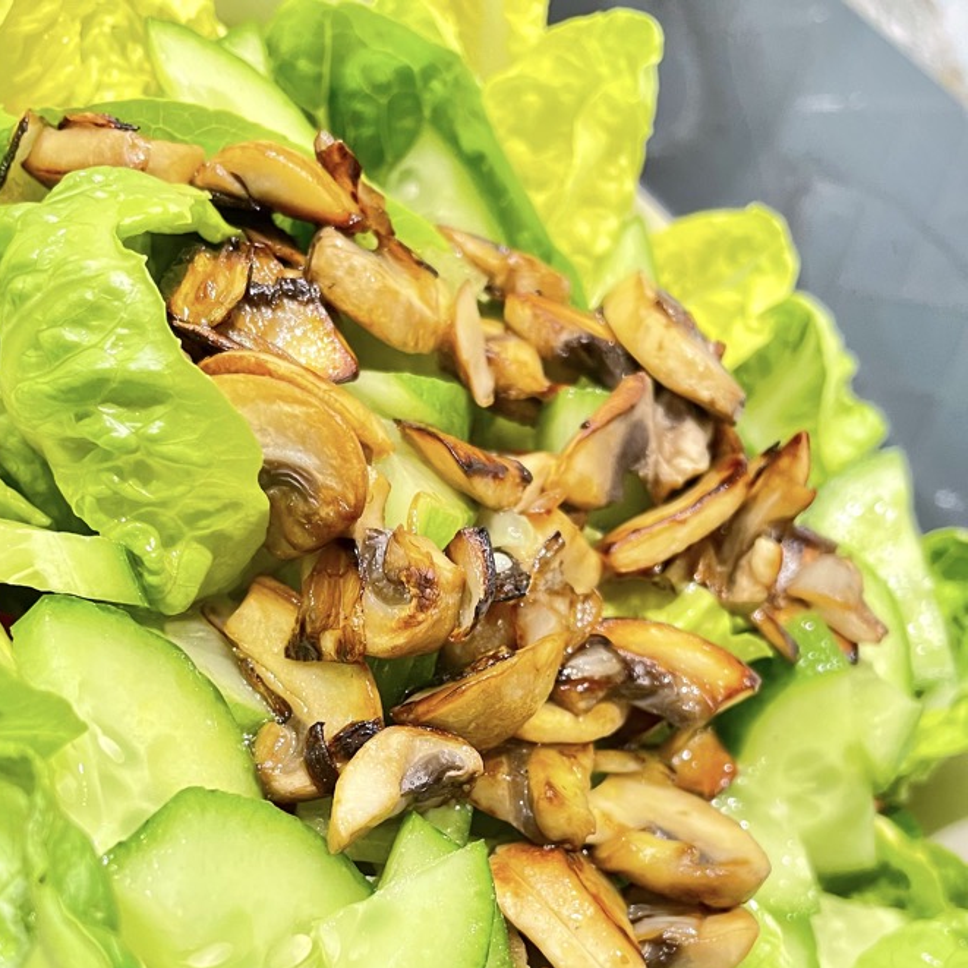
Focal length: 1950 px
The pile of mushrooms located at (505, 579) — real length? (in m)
Approximately 0.159 meters.
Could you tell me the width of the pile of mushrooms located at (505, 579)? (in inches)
Approximately 3.6 inches.
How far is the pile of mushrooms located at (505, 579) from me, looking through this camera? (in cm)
Approximately 31.7 centimeters.
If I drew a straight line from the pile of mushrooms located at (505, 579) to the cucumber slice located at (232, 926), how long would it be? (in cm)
Approximately 7.9 centimeters.
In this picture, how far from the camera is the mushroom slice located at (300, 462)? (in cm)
Approximately 30.0 centimeters.
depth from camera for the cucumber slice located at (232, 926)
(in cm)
Approximately 27.5 centimeters.
